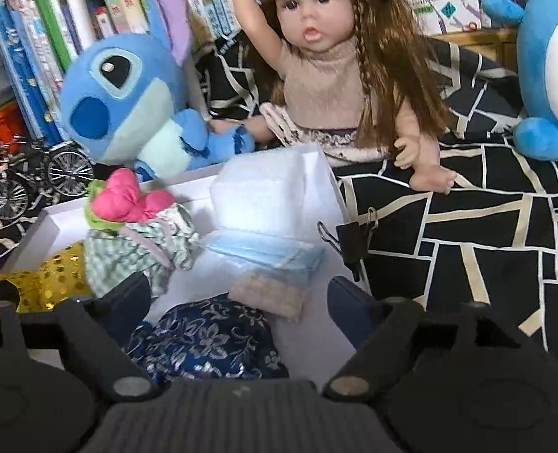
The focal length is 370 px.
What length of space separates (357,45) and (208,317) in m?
0.244

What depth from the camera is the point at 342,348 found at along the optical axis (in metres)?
0.201

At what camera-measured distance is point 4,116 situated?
38.5cm

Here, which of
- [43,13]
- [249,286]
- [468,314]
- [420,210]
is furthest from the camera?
[43,13]

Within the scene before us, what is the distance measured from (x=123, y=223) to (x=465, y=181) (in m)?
0.287

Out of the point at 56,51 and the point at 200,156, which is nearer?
the point at 200,156

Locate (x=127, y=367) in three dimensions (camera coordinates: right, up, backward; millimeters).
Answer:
(-30, -30, -68)

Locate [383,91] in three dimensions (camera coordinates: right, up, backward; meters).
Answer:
(0.091, 0.113, -0.297)

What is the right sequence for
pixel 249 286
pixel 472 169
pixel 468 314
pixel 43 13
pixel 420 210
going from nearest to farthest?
1. pixel 468 314
2. pixel 249 286
3. pixel 420 210
4. pixel 472 169
5. pixel 43 13

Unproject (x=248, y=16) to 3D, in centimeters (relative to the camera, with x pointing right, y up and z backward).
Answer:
(-2.3, 18.3, -28.8)

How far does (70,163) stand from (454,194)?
436mm

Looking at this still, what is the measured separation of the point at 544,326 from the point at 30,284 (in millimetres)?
362

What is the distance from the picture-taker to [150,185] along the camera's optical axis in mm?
340

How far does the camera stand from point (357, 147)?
0.330 meters

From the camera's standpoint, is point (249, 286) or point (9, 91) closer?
point (249, 286)

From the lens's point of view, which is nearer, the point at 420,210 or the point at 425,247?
the point at 425,247

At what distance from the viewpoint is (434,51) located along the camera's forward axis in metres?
0.347

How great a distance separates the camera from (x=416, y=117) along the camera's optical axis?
0.964 ft

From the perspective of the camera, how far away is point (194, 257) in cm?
28.6

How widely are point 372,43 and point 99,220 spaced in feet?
0.866

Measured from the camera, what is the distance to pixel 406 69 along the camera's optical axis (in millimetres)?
274

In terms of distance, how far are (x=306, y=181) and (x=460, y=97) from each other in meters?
0.204

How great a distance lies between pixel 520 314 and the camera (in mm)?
190
